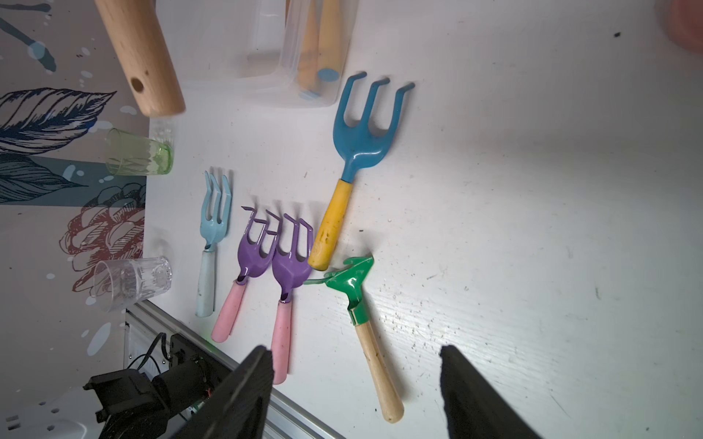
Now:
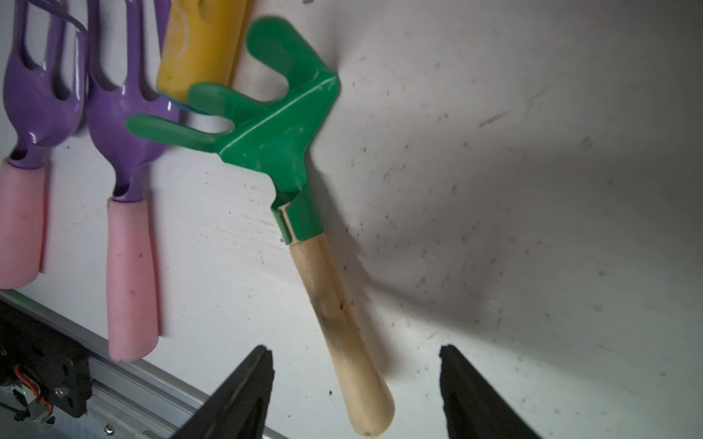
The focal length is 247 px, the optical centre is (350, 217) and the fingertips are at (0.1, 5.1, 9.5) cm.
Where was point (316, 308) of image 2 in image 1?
[365, 355]
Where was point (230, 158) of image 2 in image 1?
[329, 285]
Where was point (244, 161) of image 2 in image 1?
[335, 286]
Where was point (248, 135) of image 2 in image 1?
[337, 276]
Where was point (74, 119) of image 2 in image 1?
[266, 265]
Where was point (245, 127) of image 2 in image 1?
[336, 273]
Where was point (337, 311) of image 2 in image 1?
[375, 357]
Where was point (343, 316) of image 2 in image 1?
[377, 359]
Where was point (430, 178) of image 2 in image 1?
[411, 298]
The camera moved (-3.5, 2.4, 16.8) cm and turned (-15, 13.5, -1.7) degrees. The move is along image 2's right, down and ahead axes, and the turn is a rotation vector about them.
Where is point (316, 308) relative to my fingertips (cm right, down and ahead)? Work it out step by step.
Match in image 1: (365, 355)
Lens distortion: small, but non-square pixels can throw off triangulation
Depth ≈ 10.9 cm
Right of the camera ≈ -1.5 cm
Down from the camera ≈ 3.7 cm
From the fingertips = (right, down, depth) − fingertips = (-1.5, 3.7, 10.9) − (0.1, 5.1, 9.5) = (-1.6, -1.4, 1.4) cm
Between the fingers? no
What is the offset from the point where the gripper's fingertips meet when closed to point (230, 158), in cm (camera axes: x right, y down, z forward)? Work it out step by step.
Match in image 1: (329, 285)
Lens distortion: small, but non-square pixels can throw off triangulation
Depth ≈ 11.3 cm
Right of the camera ≈ -5.5 cm
Down from the camera ≈ -2.5 cm
From the fingertips = (right, down, depth) − fingertips = (-5.5, -2.5, 11.3) − (0.1, 5.1, 9.5) = (-5.6, -7.6, 1.8) cm
Between the fingers? no
